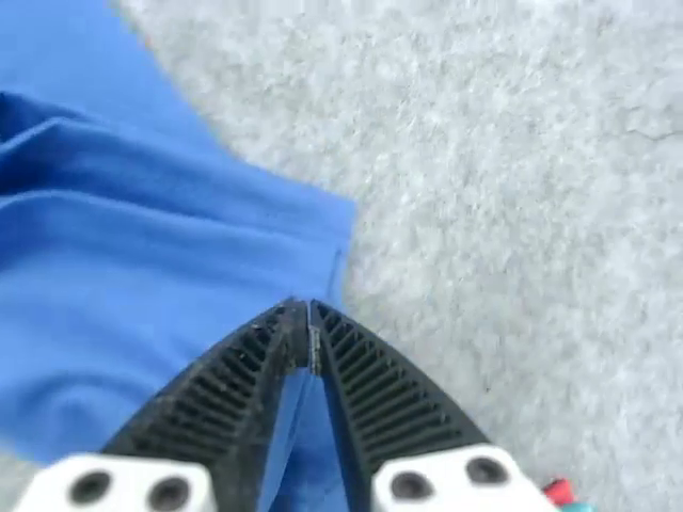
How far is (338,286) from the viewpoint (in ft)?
0.531

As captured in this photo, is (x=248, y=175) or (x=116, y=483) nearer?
(x=116, y=483)

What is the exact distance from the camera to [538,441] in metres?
0.202

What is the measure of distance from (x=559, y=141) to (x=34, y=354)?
18.5 cm

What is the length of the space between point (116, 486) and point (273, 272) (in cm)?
8.4

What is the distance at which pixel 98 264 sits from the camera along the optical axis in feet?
0.454

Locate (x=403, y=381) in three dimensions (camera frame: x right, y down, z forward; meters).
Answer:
(0.014, 0.027, 0.100)

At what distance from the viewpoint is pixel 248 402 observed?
9.4 centimetres

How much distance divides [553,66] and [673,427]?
0.174m

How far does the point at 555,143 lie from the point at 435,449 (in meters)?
0.134

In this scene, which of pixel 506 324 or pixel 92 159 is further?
pixel 506 324

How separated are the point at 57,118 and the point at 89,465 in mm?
92

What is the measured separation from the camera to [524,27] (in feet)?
0.543

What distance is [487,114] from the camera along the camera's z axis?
0.168 m

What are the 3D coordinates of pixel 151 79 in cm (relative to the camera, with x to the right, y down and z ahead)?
(-5.1, -4.7, 13.4)

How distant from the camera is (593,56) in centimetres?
17.5

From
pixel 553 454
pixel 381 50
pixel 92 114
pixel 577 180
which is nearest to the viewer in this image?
pixel 92 114

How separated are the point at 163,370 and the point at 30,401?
37mm

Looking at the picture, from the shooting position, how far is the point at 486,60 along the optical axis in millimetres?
164

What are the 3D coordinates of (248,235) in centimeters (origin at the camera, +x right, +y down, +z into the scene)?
(-2.6, -0.4, 14.4)

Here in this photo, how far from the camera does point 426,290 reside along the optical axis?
0.572ft

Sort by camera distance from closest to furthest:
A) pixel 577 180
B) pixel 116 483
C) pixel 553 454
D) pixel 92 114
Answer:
pixel 116 483 → pixel 92 114 → pixel 577 180 → pixel 553 454

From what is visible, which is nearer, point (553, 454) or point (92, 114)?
point (92, 114)
